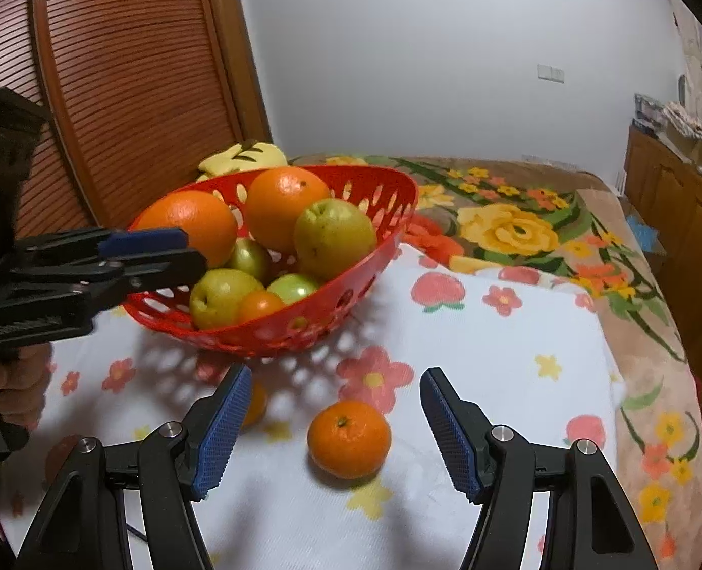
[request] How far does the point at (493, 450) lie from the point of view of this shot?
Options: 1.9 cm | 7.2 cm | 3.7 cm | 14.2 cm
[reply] 7.2 cm
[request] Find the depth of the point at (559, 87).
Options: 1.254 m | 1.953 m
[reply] 1.254 m
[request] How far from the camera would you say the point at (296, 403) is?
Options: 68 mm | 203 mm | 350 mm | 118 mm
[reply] 203 mm
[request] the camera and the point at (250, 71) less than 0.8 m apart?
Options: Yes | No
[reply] No
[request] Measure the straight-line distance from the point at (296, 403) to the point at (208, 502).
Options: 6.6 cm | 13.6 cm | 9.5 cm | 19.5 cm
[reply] 9.5 cm
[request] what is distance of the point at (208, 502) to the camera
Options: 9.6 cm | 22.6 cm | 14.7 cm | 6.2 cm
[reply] 14.7 cm
